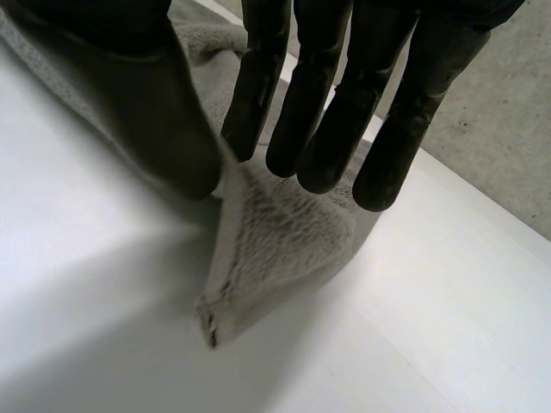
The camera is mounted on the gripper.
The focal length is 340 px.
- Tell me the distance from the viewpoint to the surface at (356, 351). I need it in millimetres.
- 170 millimetres.
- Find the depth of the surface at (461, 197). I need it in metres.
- 0.499 metres.
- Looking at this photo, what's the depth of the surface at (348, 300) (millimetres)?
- 194 millimetres.
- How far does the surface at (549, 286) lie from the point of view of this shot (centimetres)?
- 36.6 centimetres.
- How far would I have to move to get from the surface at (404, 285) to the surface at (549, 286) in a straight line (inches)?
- 10.2 inches.
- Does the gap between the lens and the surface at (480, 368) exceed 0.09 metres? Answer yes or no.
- Yes.
